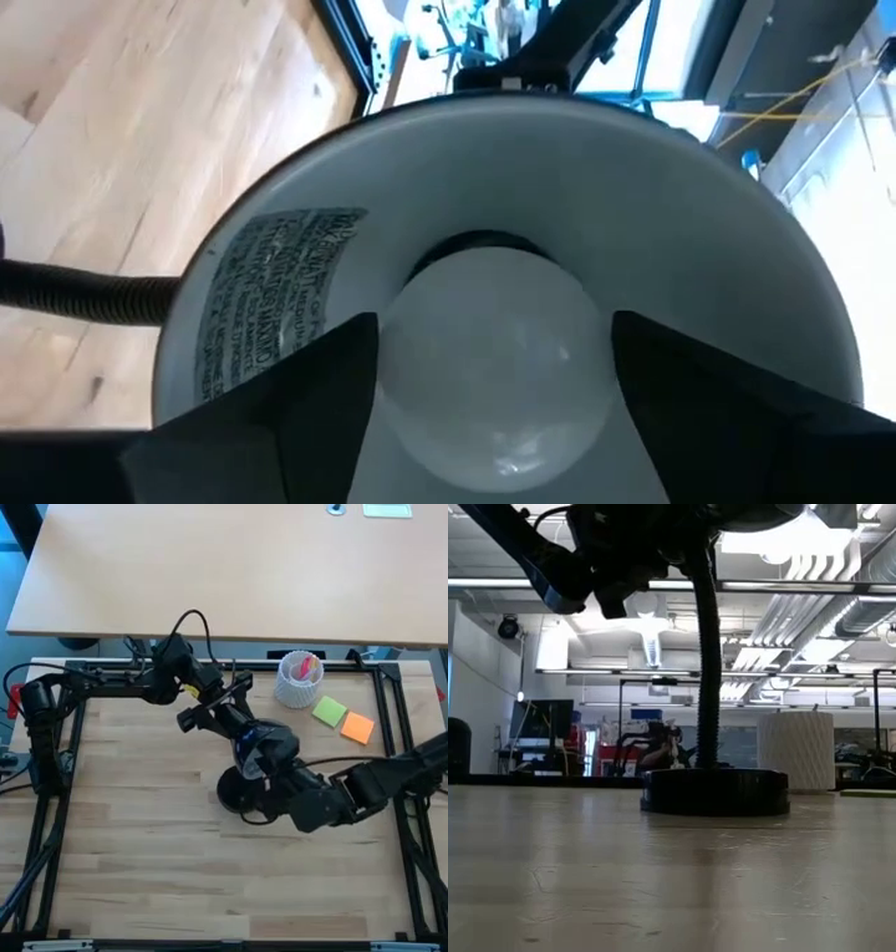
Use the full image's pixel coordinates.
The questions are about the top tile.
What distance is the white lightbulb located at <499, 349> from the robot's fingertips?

0.5 centimeters

